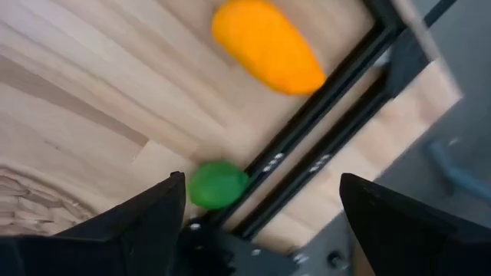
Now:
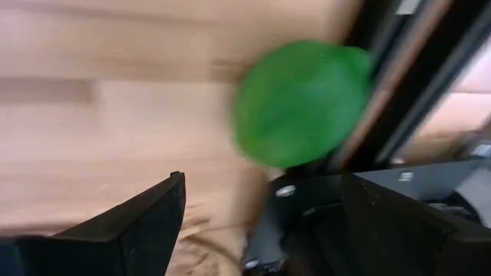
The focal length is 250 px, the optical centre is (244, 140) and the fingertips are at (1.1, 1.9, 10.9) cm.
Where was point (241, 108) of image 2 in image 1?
[197, 175]
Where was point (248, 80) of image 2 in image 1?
[202, 167]
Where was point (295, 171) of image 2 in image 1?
[205, 217]
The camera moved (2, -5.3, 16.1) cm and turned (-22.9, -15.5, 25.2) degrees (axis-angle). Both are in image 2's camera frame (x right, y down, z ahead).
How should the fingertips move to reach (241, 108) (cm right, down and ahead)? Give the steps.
In image 1: (197, 175)
Lens distortion: small
With the camera's turn undone = (197, 175) rotated by (22.9, 15.5, -25.2) degrees = (261, 78)
Shift in y = 78 - 108 = -30 px
Pixels from centre = 78 - 140 = -62 px
Depth = (focal length * move down - pixels from centre * move ahead) / shift = (250 * (-5.3) - (-62) * 16.1) / (-30) = (-1325 - (-998.2)) / (-30) = -326.8 / (-30) = 10.9 cm
Right of the camera = (x - centre x) * depth / focal length = (241 - 244) * 10.9 / 250 = -0.1 cm
Down from the camera = (y - centre y) * depth / focal length = (108 - 140) * 10.9 / 250 = -1.4 cm
Offset = (right, down, depth) - fingertips = (-0.1, -1.4, 10.9) - (1.1, 1.9, 10.9) = (-1.2, -3.3, 0.0) cm
Is that point where the fingertips would close? no
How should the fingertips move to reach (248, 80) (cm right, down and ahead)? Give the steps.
In image 1: (202, 167)
Lens distortion: small, but the shift is too small to rely on once the turn is undone
Depth: about 11.5 cm
Right of the camera = (x - centre x) * depth / focal length = (248 - 244) * 11.5 / 250 = 0.2 cm
Down from the camera = (y - centre y) * depth / focal length = (80 - 140) * 11.5 / 250 = -2.8 cm
Offset = (right, down, depth) - fingertips = (0.2, -2.8, 11.5) - (1.1, 1.9, 10.9) = (-0.9, -4.7, 0.6) cm
Is that point where the fingertips would close? no
